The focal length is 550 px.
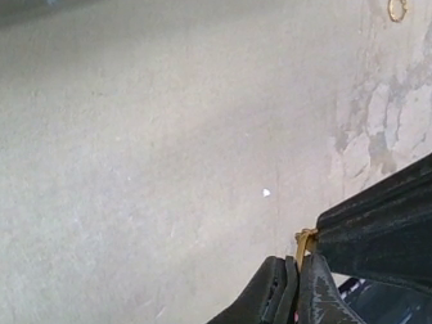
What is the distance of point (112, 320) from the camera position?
0.291 m

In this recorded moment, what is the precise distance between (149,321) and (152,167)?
0.270 ft

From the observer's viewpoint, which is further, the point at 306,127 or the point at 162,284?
the point at 306,127

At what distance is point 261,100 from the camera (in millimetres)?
343

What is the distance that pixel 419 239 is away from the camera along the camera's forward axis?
13.5cm

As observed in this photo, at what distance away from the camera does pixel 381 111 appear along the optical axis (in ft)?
1.385

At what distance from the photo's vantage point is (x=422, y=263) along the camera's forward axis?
14.1 cm

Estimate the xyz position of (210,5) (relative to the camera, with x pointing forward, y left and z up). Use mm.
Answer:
(314, 2, 86)

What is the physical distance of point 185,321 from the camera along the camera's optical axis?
0.319 meters

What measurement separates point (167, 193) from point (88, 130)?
0.181 feet

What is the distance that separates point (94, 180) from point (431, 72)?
32.0 cm

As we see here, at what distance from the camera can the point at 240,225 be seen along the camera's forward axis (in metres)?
0.339

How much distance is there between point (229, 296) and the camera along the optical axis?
33.9 cm

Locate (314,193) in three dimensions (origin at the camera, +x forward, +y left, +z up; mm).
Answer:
(379, -69, -22)

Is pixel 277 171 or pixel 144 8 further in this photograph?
pixel 277 171

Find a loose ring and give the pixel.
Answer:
(398, 4)

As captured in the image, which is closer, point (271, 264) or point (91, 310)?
point (271, 264)
